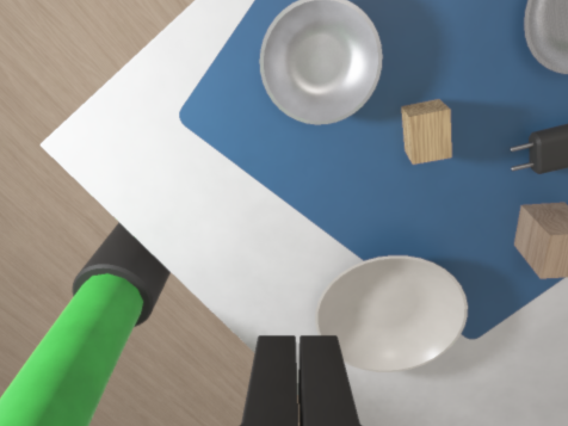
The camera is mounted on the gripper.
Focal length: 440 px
Question: So which is further, the block at (427, 131) or the point at (407, 185)?
a) the block at (427, 131)
b) the point at (407, 185)
Answer: b

Question: So which is further, the point at (73, 16) or the point at (399, 167)?
a) the point at (73, 16)
b) the point at (399, 167)
Answer: a

Question: So which is further, the plug at (556, 148) or the point at (184, 5)?
a) the point at (184, 5)
b) the plug at (556, 148)
Answer: a

Question: So which is further, the point at (538, 195) or the point at (232, 397)?
a) the point at (232, 397)
b) the point at (538, 195)
Answer: a

Question: How far away does the bowl at (320, 60) sit from the point where this was shot?
a) 0.377 metres
b) 0.699 metres
Answer: a

Question: The point at (353, 153) closer than 0.3 metres to the lens?
a) No
b) Yes
Answer: a

